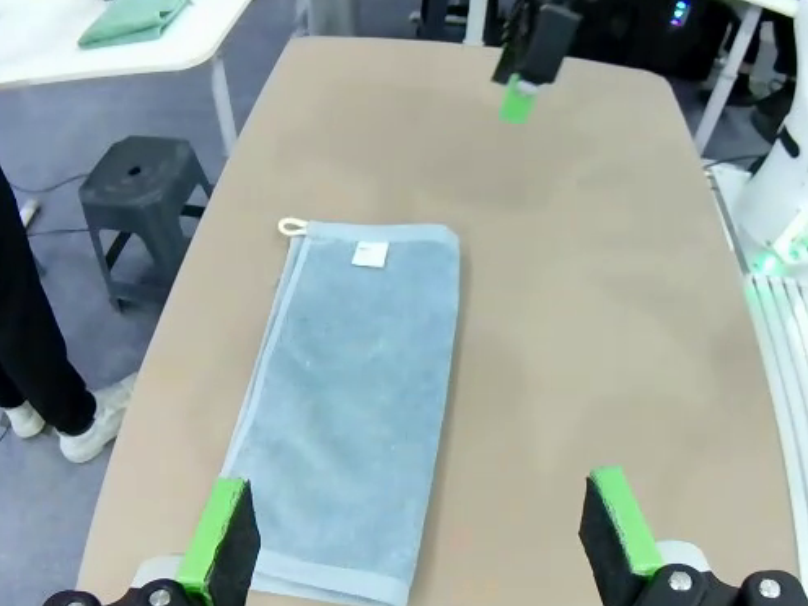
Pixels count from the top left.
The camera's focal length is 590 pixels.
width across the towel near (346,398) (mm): 168
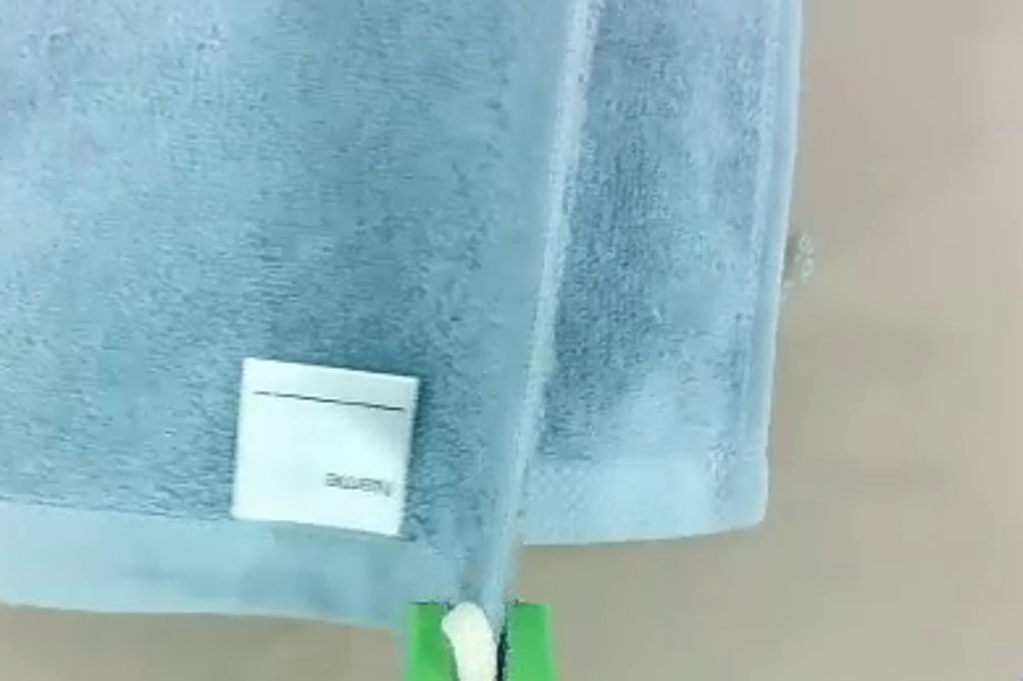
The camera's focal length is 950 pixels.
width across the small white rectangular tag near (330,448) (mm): 35
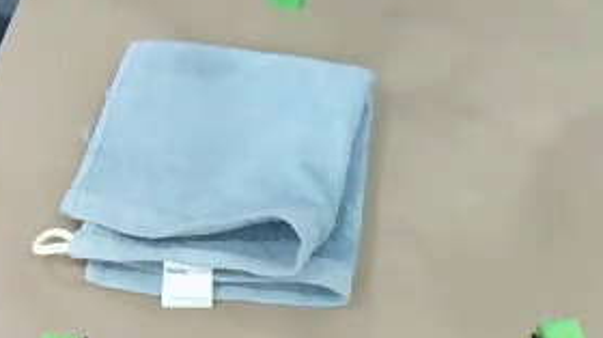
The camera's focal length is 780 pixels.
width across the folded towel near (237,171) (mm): 193
